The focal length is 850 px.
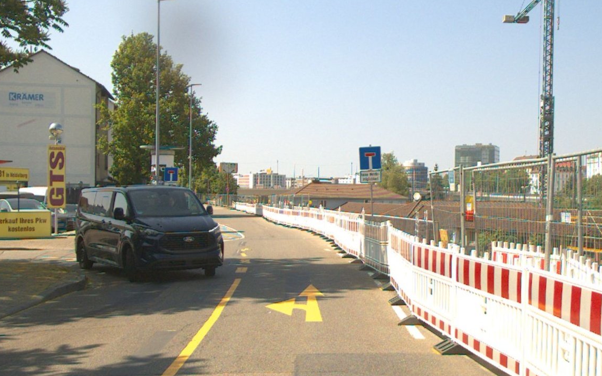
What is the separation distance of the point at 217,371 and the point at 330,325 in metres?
3.20

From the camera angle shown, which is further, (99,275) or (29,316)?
(99,275)

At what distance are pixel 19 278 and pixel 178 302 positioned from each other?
187 inches

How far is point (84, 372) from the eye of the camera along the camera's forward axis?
827 cm

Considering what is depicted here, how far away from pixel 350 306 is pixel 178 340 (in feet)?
11.8

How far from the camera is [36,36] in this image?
22.0 meters

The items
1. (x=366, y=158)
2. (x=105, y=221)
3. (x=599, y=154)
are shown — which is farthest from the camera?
(x=366, y=158)

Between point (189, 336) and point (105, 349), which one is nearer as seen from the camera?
point (105, 349)

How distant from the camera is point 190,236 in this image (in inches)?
705

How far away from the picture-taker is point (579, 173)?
736 cm

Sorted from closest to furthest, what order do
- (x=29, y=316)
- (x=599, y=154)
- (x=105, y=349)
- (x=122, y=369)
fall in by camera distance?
(x=599, y=154)
(x=122, y=369)
(x=105, y=349)
(x=29, y=316)

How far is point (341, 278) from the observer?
57.7ft

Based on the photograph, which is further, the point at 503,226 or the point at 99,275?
the point at 99,275

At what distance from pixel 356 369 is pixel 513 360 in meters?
1.58

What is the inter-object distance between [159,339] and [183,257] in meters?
7.52

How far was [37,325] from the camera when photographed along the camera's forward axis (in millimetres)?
11850

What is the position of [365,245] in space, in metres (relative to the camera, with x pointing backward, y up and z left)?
(-20.48, -1.33, -1.54)

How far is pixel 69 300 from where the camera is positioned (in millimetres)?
14952

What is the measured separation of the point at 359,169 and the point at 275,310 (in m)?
10.7

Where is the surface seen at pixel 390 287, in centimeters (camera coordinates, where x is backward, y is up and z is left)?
(-1550, -173, -164)

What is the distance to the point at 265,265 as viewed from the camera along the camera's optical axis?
2166cm

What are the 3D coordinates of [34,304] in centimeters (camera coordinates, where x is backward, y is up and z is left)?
(-1406, -182, 434)

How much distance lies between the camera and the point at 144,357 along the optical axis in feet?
30.2
